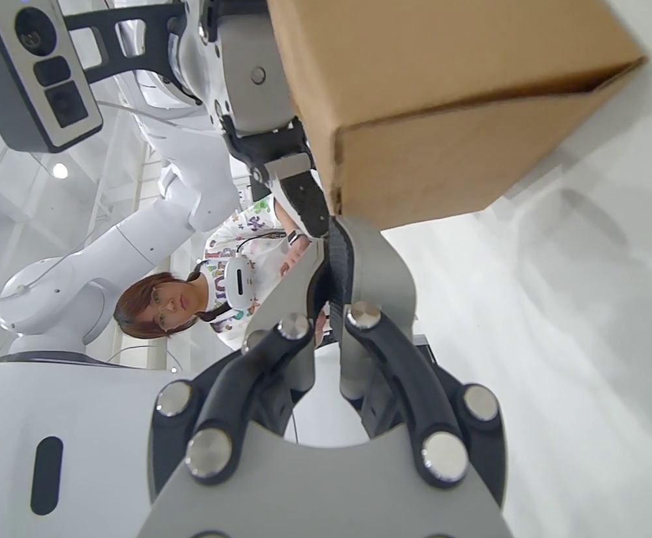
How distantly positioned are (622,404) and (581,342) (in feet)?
0.078

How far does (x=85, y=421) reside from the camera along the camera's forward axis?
34.8cm

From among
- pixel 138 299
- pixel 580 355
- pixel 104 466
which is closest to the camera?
pixel 580 355

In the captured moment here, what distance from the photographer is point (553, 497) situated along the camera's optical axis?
0.537ft

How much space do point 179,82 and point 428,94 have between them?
19.5 cm

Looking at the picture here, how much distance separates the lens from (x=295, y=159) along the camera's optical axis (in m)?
0.167

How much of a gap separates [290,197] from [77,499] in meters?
0.380

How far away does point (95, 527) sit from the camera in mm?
309

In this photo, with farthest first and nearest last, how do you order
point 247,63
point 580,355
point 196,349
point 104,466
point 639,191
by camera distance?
point 196,349, point 104,466, point 247,63, point 580,355, point 639,191

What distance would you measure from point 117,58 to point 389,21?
0.174 meters

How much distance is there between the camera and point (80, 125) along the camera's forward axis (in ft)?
0.451

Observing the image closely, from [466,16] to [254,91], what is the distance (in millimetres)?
114

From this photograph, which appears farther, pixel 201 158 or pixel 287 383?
pixel 201 158

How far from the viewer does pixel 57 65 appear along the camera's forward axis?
12.0cm

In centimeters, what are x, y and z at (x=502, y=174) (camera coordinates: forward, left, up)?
(10.5, -6.4, 3.5)

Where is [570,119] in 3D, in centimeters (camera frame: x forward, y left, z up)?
(7.5, -6.7, 4.1)

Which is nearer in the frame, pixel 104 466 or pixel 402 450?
pixel 402 450

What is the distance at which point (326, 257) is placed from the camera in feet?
0.369

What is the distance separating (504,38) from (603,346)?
0.107 m

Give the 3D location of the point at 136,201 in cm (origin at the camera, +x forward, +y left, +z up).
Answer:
(529.0, 327.4, 117.9)

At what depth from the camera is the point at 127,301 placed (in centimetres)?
88.3

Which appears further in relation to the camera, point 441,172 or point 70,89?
point 70,89

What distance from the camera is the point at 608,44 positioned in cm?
6.1
